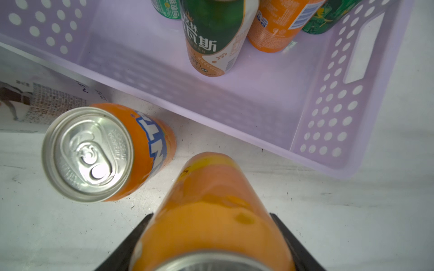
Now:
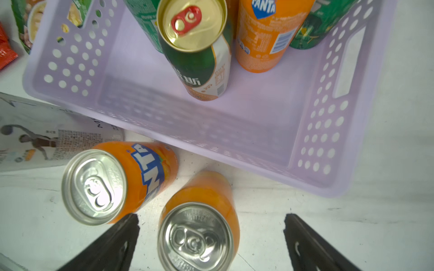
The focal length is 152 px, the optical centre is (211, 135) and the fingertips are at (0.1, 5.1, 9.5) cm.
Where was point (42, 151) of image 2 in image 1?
[10, 107]
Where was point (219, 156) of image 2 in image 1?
[230, 129]
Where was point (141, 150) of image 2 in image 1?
[145, 118]
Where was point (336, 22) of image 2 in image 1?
[350, 8]
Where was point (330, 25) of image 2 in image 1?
[345, 10]
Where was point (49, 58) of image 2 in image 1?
out of view
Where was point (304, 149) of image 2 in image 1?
[308, 134]
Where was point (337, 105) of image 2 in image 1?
[349, 90]
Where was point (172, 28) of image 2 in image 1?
out of view
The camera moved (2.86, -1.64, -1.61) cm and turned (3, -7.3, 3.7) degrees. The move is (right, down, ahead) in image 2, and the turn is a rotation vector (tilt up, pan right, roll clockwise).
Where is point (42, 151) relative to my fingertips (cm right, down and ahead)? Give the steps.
Match in image 1: (10, 107)
Lens distortion: small, but non-square pixels can throw off triangulation
Estimated depth ~ 13.3 cm
Right of the camera = (x - centre x) * depth / focal length = (42 - 211) * 13.3 / 152 = -14.8 cm
Down from the camera = (y - centre y) * depth / focal length = (151 - 135) * 13.3 / 152 = 1.4 cm
From the fingertips = (right, down, depth) - fingertips = (-14.8, 1.4, 13.3) - (0.1, 5.1, 9.5) = (-14.9, -3.7, 3.8) cm
Between the fingers? no
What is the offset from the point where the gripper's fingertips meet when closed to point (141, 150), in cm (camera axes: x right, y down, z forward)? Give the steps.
Match in image 1: (145, 118)
Lens distortion: small
With the camera's turn undone = (145, 118) rotated by (-3, 7.3, -3.7) degrees = (166, 130)
Shift in x = 166 - 141 = 25 px
Pixels from centre = 166 - 211 = -45 px
Depth = (focal length * move right - pixels from centre * move ahead) / shift = (152 * 2.86 - (-45) * (-1.61)) / 25 = (434.72 - 72.45) / 25 = 362.27 / 25 = 14.5 cm
Right of the camera = (x - centre x) * depth / focal length = (141 - 211) * 14.5 / 152 = -6.7 cm
Down from the camera = (y - centre y) * depth / focal length = (150 - 135) * 14.5 / 152 = 1.4 cm
From the fingertips = (right, down, depth) - fingertips = (-6.7, 1.4, 14.5) - (0.1, 5.1, 9.5) = (-6.8, -3.7, 5.0) cm
Between the fingers? no
